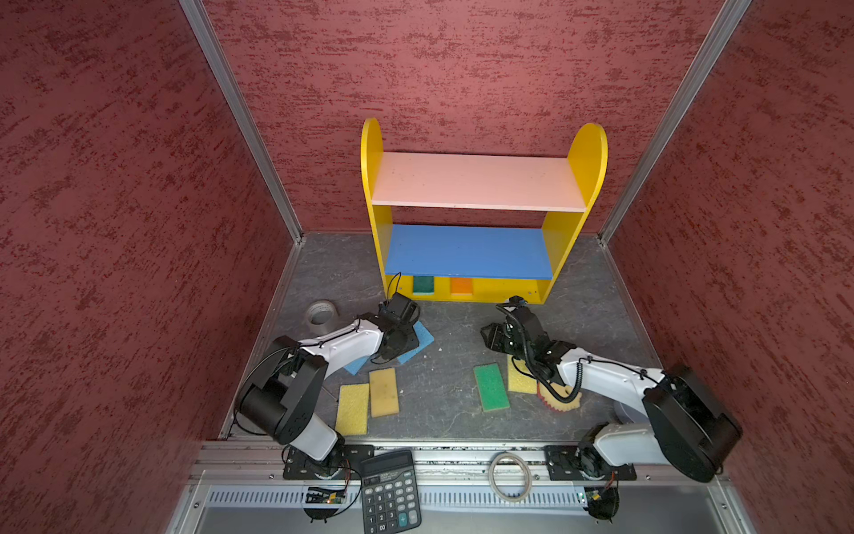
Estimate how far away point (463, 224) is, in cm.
124.3
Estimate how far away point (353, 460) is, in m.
0.748
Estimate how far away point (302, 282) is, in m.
1.100
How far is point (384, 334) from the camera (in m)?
0.649
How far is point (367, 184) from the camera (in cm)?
70.1
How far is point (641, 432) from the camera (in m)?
0.540
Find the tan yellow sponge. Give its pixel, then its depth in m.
(383, 383), 0.858 m
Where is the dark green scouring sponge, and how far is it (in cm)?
(423, 285), 105.6 cm
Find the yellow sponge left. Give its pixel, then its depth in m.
(352, 419), 0.803 m
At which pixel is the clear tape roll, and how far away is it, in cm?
(319, 313), 101.1 cm
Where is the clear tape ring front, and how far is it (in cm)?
(500, 495), 69.9 cm
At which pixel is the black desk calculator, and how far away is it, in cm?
(388, 480), 70.6 cm
